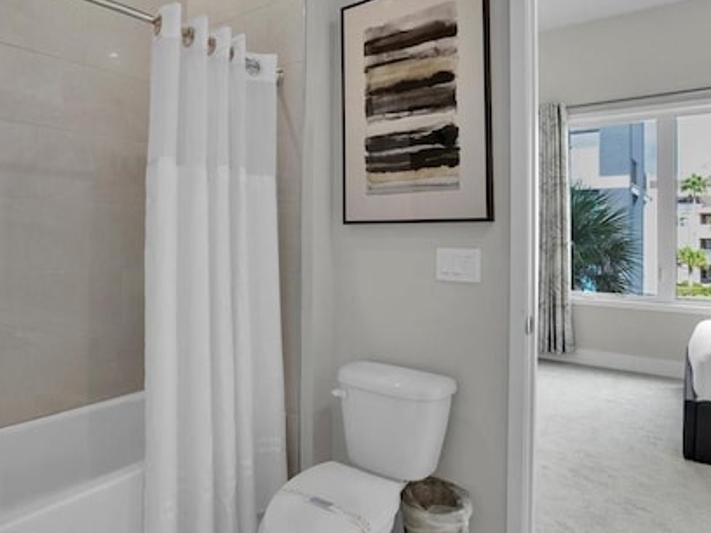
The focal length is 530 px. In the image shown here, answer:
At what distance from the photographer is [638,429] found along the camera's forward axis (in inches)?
129

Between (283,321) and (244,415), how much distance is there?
0.43 meters

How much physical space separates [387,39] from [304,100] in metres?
0.39

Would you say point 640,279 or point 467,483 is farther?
point 640,279

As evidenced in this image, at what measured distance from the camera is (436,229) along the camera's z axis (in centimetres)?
193

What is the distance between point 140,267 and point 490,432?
161cm

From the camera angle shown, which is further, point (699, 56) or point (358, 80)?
point (699, 56)

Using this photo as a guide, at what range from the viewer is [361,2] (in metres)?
2.01

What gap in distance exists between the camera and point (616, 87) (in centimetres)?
446

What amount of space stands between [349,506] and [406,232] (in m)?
0.94

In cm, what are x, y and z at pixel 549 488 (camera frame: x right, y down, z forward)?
(89, 102, 255)

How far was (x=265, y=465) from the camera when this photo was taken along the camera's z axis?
6.60 ft

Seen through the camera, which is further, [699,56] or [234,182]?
[699,56]

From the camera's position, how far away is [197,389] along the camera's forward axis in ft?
5.65

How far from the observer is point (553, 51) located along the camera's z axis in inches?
186

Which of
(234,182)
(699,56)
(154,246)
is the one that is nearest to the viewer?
(154,246)

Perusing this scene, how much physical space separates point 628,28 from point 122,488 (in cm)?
481

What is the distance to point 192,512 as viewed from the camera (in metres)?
1.74

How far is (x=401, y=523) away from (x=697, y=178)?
153 inches

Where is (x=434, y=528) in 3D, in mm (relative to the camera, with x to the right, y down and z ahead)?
(254, 852, 1797)

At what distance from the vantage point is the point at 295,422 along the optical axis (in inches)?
85.0

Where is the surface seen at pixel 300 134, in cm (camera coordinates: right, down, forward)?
(-22, -53, 209)

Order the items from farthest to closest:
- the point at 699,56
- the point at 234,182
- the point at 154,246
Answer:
the point at 699,56 > the point at 234,182 > the point at 154,246
